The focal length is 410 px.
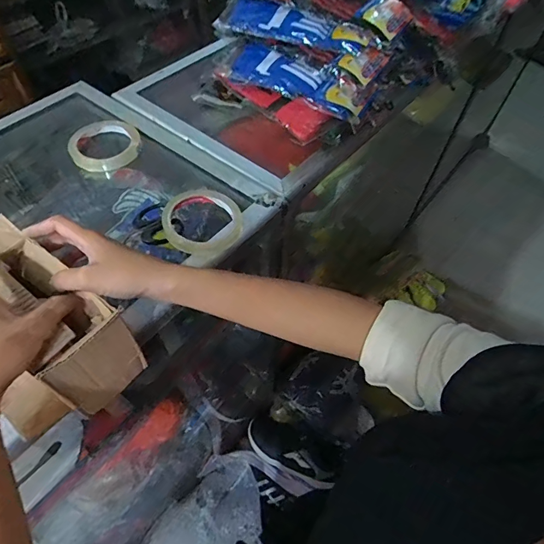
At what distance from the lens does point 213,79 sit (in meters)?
0.697

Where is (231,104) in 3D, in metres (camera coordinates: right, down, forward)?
(-0.067, -0.280, 0.683)

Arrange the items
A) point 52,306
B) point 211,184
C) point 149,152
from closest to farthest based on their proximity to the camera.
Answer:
point 52,306 < point 211,184 < point 149,152

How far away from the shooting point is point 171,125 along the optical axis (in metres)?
0.650

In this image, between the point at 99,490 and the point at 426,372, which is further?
the point at 99,490

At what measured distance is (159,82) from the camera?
70.3 cm

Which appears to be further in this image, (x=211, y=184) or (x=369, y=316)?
(x=211, y=184)

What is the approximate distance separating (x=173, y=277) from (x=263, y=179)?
0.886ft

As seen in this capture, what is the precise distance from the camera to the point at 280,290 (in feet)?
1.304

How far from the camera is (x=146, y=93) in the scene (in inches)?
28.00

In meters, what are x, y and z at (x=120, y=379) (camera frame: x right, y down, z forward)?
(-0.153, 0.109, 0.415)

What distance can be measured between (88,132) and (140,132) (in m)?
0.074

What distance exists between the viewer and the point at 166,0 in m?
1.964

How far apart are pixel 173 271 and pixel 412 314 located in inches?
8.88

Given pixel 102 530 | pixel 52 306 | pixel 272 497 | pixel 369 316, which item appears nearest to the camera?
pixel 52 306

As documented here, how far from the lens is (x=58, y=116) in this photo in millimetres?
1640

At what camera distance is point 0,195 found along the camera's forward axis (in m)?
1.824

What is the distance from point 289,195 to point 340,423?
2.310 feet

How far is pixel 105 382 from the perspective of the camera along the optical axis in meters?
0.390

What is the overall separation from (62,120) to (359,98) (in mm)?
1487

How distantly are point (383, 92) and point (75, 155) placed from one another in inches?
18.16

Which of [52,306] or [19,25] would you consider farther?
[19,25]

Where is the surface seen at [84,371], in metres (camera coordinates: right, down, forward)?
(-0.163, 0.087, 0.356)
